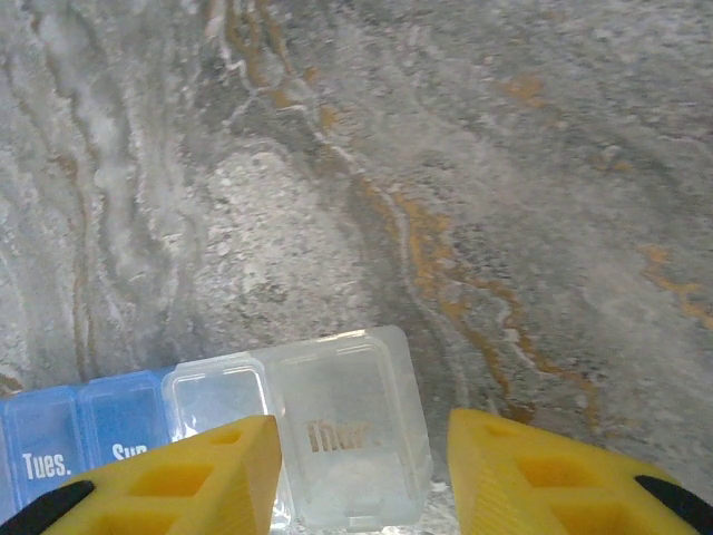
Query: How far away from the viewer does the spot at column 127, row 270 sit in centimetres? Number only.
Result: 13.6
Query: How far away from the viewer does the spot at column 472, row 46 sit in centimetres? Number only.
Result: 10.3
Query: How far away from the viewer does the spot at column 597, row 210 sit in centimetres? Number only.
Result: 9.5
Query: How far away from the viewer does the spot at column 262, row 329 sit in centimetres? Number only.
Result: 12.1
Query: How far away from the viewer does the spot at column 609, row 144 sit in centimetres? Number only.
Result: 9.4
